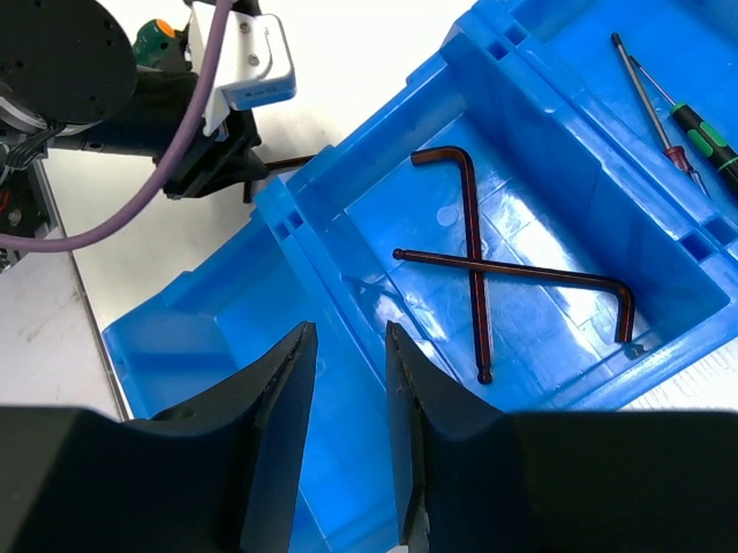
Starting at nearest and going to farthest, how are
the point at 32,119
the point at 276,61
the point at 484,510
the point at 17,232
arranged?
the point at 484,510, the point at 32,119, the point at 276,61, the point at 17,232

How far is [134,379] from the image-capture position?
0.939ft

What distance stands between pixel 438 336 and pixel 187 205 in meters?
0.281

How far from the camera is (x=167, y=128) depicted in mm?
279

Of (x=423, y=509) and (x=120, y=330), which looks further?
(x=120, y=330)

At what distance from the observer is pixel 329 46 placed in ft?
1.343

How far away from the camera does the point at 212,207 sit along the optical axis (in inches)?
16.92

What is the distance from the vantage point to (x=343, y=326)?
23.9cm

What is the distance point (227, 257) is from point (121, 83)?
159mm

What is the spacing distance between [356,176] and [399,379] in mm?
268

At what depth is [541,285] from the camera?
30.6 centimetres

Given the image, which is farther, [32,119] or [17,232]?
[17,232]

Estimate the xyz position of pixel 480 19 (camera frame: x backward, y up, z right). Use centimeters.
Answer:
(-23.9, 14.1, 5.9)

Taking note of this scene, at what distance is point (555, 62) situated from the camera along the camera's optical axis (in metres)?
0.221

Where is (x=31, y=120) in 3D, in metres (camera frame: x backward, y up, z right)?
(-0.202, 0.074, -0.153)

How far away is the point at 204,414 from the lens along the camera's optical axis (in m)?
0.074

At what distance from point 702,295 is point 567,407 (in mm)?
76

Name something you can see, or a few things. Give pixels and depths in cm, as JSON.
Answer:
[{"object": "bin wall", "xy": [346, 265], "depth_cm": 26.4}]
